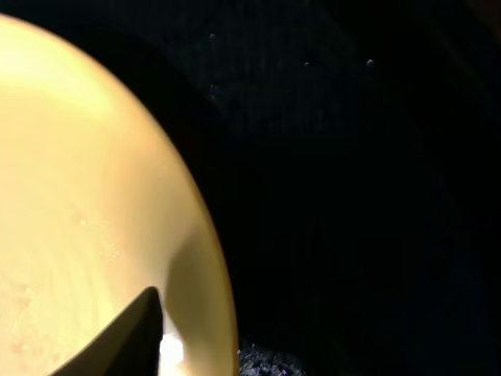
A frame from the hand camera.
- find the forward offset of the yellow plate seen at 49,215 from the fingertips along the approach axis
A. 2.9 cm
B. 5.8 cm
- A.
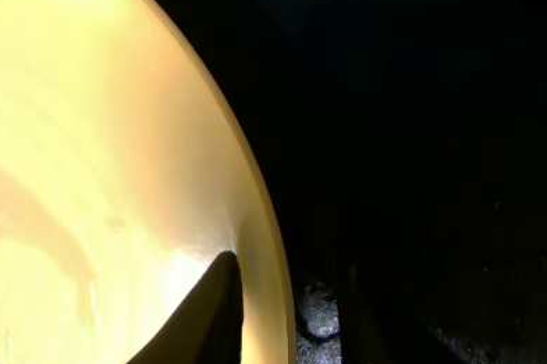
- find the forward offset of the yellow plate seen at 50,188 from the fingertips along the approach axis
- 2.1 cm
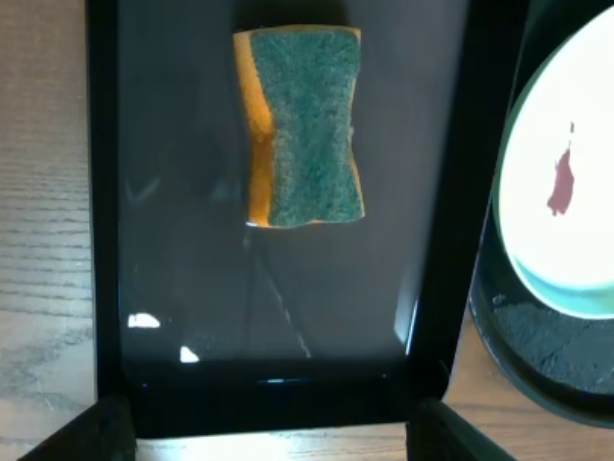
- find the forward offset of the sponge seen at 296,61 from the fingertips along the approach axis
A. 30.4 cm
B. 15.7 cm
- B.
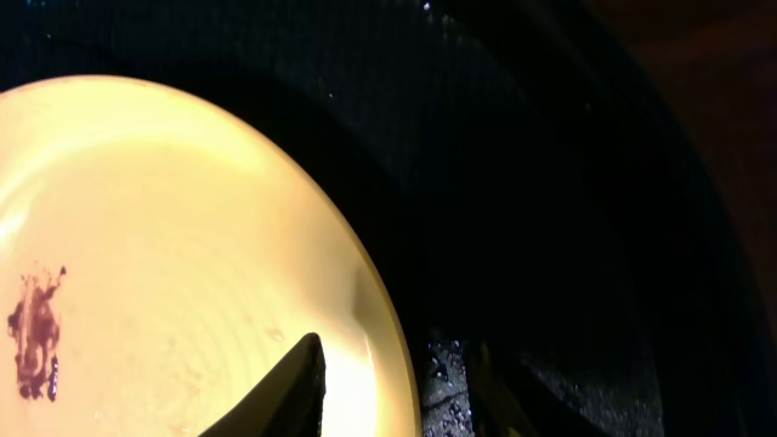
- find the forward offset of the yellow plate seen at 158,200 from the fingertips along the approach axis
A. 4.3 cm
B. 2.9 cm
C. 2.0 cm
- A.
